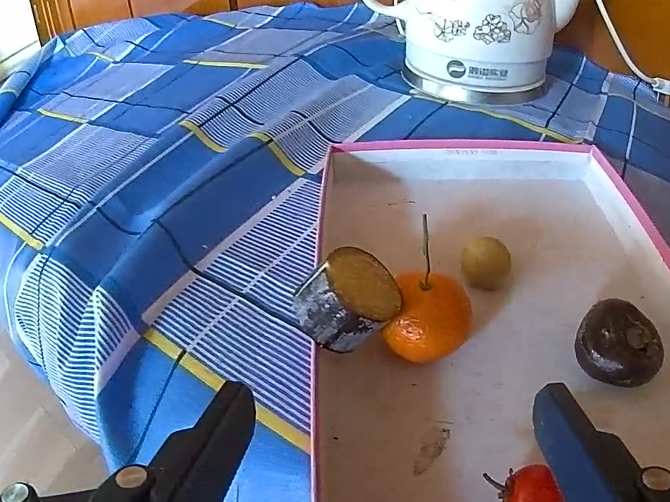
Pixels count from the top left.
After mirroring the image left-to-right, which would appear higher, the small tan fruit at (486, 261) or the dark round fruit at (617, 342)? the small tan fruit
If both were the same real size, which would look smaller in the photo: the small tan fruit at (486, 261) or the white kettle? the white kettle
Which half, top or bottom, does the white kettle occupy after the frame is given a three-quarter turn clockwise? top
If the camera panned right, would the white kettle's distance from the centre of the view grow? no
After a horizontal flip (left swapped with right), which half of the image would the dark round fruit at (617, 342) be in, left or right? left
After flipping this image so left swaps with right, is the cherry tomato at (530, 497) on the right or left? left
